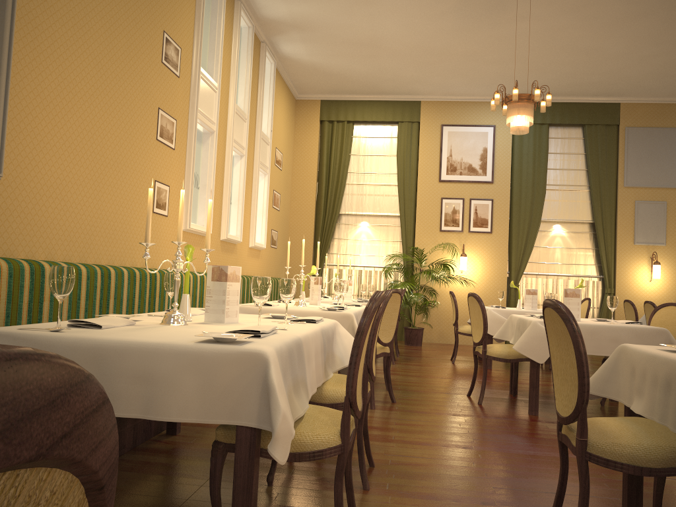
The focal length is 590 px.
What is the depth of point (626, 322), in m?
5.049
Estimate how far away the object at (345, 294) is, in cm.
563.8
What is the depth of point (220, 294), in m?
2.775
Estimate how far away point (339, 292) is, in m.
5.120
